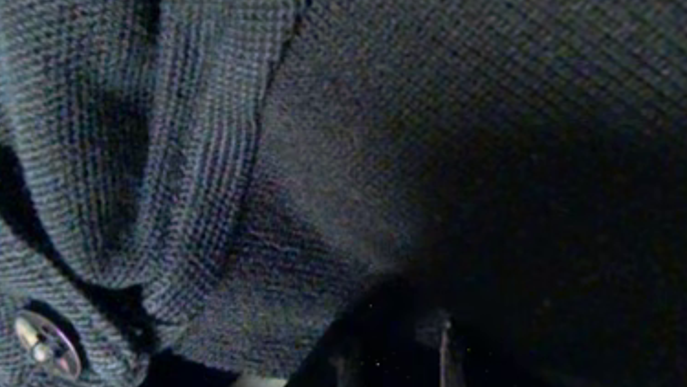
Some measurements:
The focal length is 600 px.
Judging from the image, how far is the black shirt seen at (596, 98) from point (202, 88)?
6 centimeters.
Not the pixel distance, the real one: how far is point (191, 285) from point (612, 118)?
7 centimeters.
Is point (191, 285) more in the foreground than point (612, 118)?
No.
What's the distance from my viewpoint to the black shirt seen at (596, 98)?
7 centimeters.
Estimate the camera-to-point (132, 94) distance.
9 centimeters.
